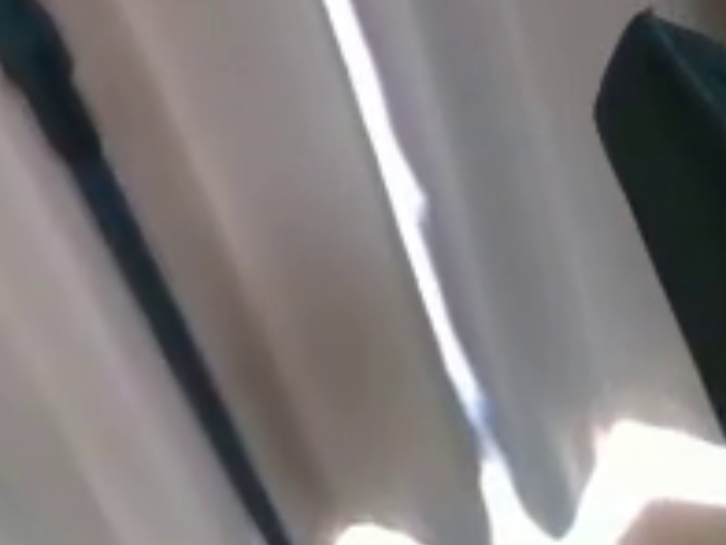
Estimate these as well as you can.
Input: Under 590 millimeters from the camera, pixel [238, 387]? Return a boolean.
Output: False
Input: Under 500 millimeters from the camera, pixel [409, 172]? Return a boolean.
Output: False
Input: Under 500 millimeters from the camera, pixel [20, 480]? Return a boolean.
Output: False
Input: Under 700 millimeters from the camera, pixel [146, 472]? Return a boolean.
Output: False
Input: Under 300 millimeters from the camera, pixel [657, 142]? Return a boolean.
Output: True
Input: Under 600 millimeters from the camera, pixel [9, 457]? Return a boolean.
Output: False
